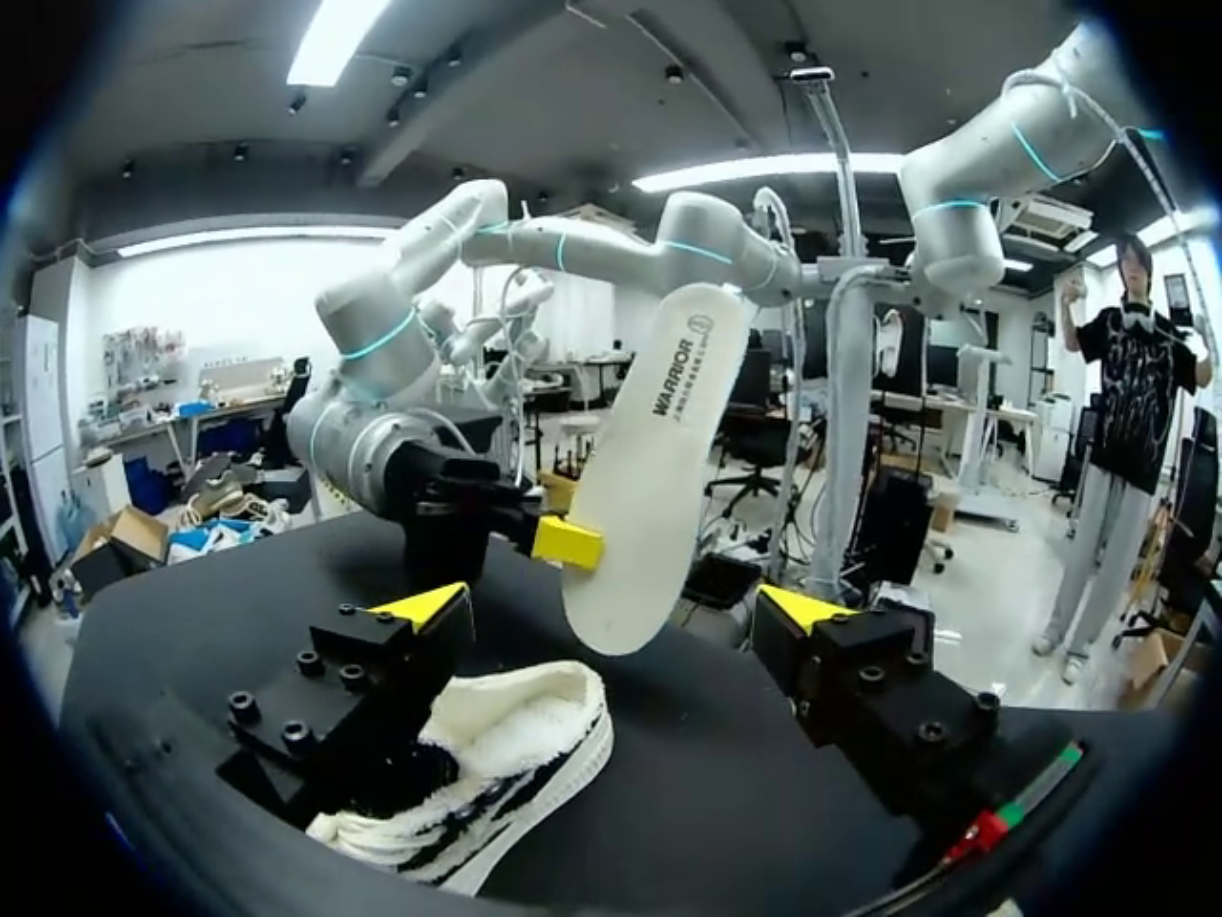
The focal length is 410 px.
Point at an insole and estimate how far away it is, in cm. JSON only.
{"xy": [638, 495], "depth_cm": 24.2}
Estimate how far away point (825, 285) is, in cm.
81.7
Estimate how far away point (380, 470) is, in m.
0.29
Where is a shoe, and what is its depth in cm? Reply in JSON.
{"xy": [527, 736], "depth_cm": 21.0}
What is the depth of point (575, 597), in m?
0.25
